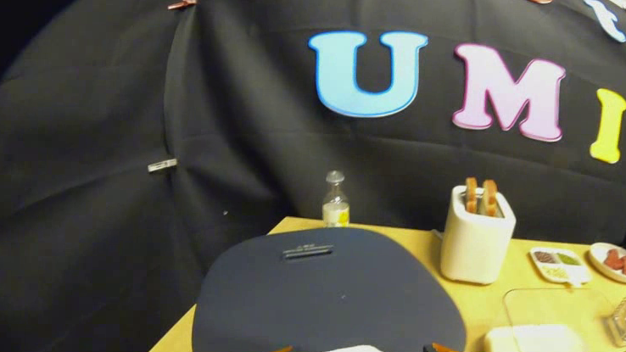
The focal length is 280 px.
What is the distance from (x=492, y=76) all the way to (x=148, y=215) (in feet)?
3.685

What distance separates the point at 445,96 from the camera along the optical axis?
67.1 centimetres

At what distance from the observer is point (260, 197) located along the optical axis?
88.1 cm

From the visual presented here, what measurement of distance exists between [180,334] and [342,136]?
68.5 centimetres

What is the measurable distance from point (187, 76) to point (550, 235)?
1379 mm

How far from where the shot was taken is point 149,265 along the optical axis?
716mm

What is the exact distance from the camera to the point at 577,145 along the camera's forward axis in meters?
0.534

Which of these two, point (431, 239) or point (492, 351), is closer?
point (492, 351)

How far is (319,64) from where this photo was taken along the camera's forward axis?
2.494 feet

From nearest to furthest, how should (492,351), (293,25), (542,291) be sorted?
(492,351) < (542,291) < (293,25)

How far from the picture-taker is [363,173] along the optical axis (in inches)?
30.92

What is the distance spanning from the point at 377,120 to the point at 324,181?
0.256 metres

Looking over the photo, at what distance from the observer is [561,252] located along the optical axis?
474 millimetres

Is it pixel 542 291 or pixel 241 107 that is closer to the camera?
pixel 542 291

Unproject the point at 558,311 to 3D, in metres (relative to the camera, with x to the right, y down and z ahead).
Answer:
(0.433, 0.254, 0.271)

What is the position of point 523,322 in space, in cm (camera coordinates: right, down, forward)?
(34.8, 26.6, 28.5)

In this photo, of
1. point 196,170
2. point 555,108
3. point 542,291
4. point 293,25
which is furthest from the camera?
point 196,170

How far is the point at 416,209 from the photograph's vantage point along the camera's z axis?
2.476ft

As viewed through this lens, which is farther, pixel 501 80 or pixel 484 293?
pixel 501 80

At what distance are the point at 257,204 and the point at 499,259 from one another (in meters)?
0.726

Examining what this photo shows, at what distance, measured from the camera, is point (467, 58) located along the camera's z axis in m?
0.621

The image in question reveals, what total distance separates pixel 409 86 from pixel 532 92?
37.3cm

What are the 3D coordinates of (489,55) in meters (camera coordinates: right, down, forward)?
(0.468, -0.432, 0.593)
